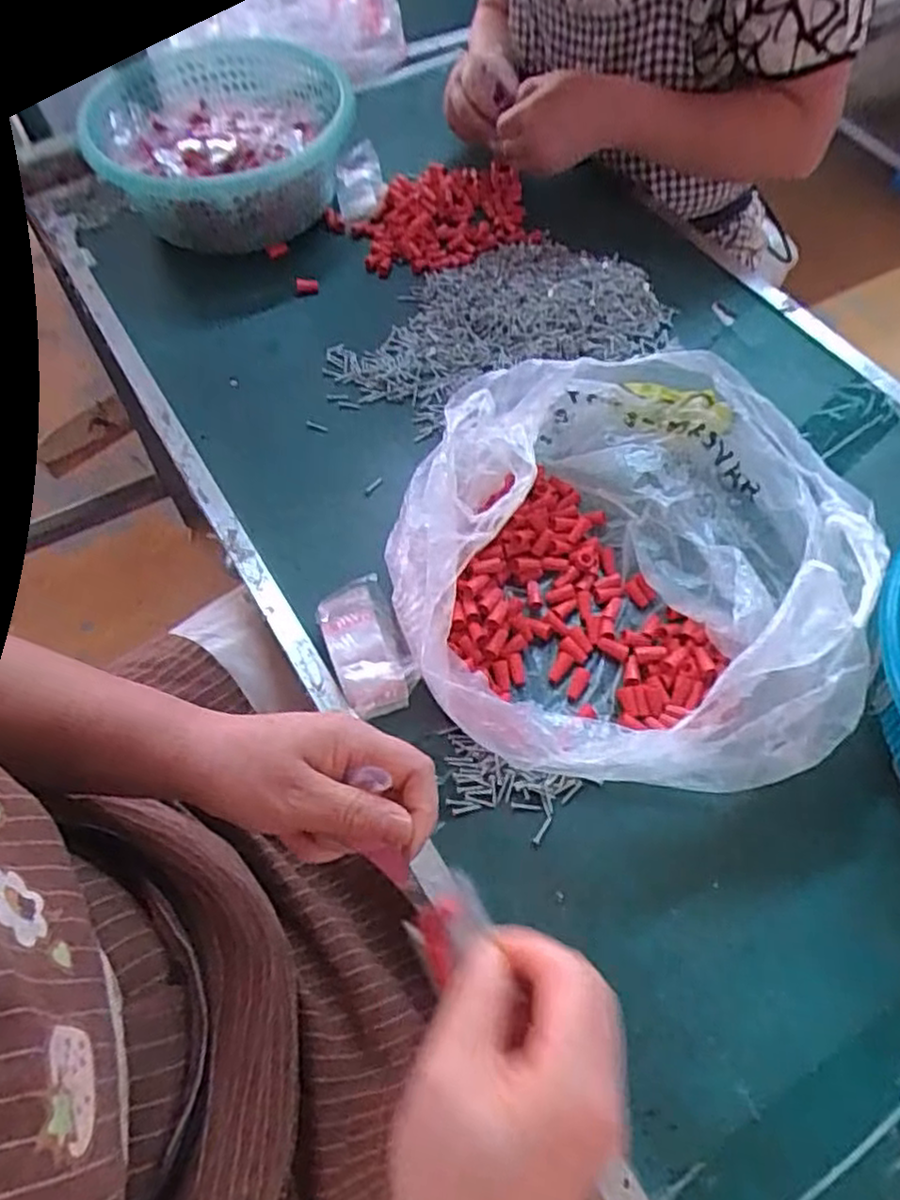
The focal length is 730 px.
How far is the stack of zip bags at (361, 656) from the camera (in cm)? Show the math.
Endpoints: (343, 587), (392, 712)
Real size: about 10.0 cm
Size in the image = sqrt((392 - 343)^2 + (712 - 587)^2) = 134 px
Distance from the camera = focal length * real size / size in the image = 730 * 10.0 / 134 = 54.5 cm
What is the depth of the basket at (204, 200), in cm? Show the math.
Endpoints: (77, 131), (352, 131)
Real size: about 29.3 cm
Size in the image = 352 - 77 = 275 px
Distance from the camera = focal length * real size / size in the image = 730 * 29.3 / 275 = 77.8 cm
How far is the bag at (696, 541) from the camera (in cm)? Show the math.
Endpoints: (384, 559), (888, 559)
Real size: about 36.5 cm
Size in the image = 888 - 384 = 504 px
Distance from the camera = focal length * real size / size in the image = 730 * 36.5 / 504 = 52.9 cm
